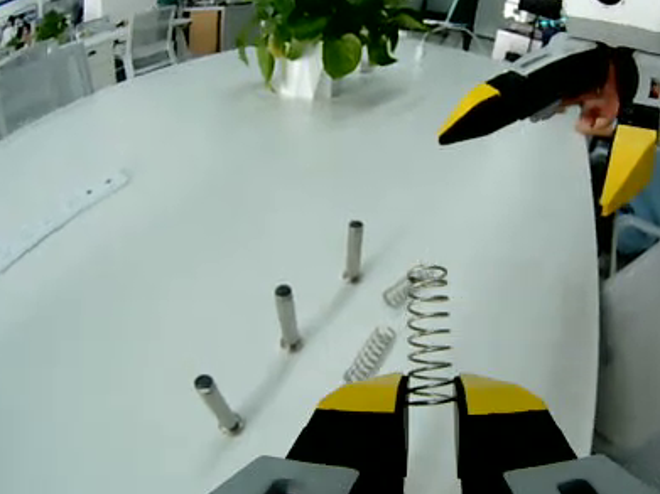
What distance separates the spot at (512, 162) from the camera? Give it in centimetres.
Around 51.1 centimetres.
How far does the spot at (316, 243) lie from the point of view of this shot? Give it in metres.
Depth: 0.347 metres.
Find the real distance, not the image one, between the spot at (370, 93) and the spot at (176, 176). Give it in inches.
Just about 18.9 inches.
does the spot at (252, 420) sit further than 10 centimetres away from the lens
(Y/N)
Y
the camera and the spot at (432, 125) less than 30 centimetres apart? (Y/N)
N
